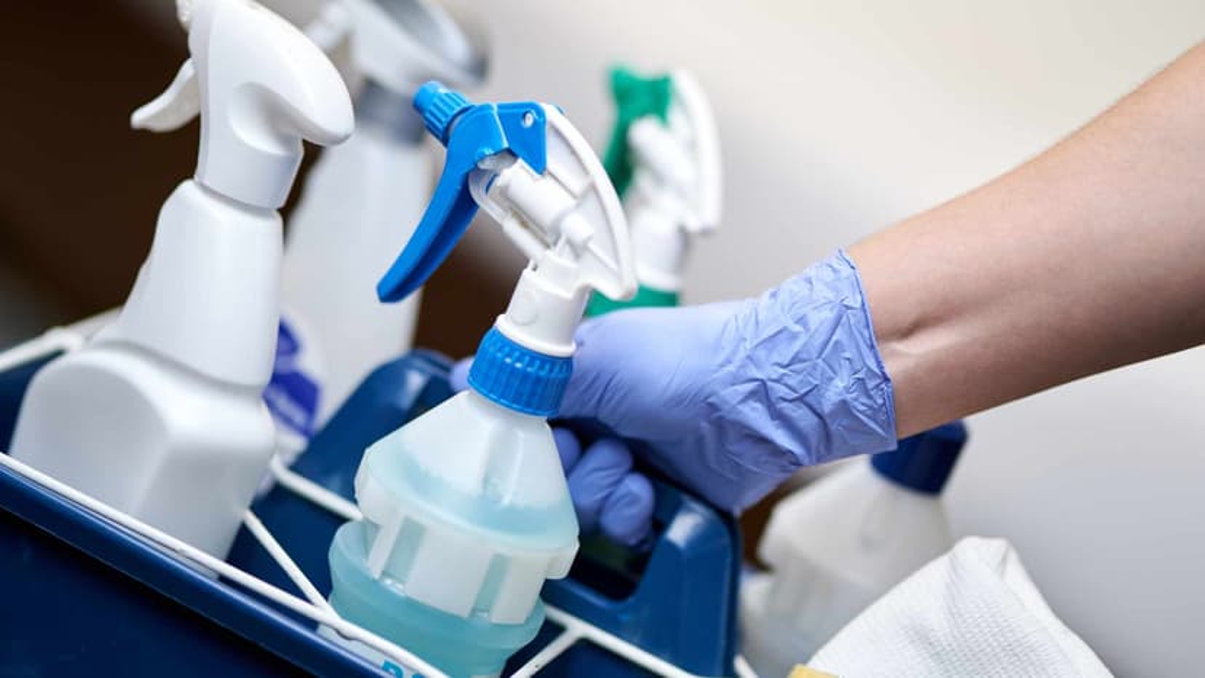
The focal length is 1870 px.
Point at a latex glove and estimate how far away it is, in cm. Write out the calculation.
Pixel: (725, 396)
Endpoints: (559, 444), (873, 348)
Apparent size = √((873 - 559)² + (444 - 348)²) = 328 px
Real size ≈ 13.6 cm
Depth = focal length · real size / apparent size = 1870 · 13.6 / 328 = 77.5 cm
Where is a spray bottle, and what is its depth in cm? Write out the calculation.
Pixel: (662, 176)
Endpoints: (657, 304), (665, 74)
Apparent size = √((665 - 657)² + (304 - 74)²) = 230 px
Real size ≈ 12.5 cm
Depth = focal length · real size / apparent size = 1870 · 12.5 / 230 = 101.6 cm
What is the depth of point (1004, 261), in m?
0.74
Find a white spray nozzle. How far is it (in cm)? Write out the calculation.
Pixel: (526, 211)
Endpoints: (432, 83), (584, 304)
Apparent size = √((584 - 432)² + (304 - 83)²) = 268 px
Real size ≈ 9.7 cm
Depth = focal length · real size / apparent size = 1870 · 9.7 / 268 = 67.7 cm
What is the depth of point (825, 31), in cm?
127.6
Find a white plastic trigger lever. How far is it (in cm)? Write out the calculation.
Pixel: (170, 104)
Endpoints: (134, 128), (195, 82)
Apparent size = √((195 - 134)² + (128 - 82)²) = 76 px
Real size ≈ 3.0 cm
Depth = focal length · real size / apparent size = 1870 · 3.0 / 76 = 73.8 cm
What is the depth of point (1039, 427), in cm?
112.8
